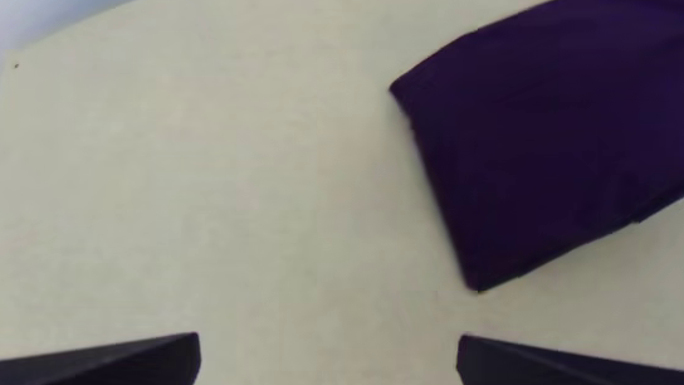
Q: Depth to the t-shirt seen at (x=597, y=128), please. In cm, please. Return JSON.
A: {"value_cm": 31.9}
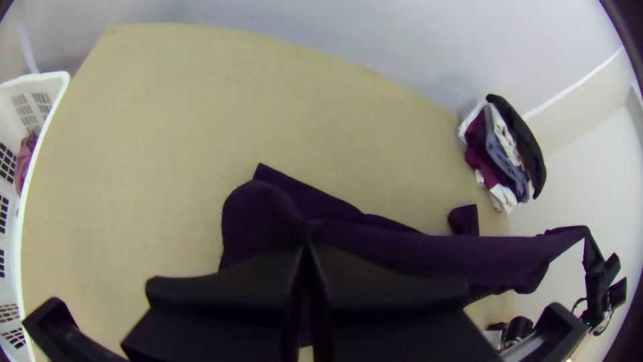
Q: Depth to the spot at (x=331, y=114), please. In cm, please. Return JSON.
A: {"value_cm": 37.7}
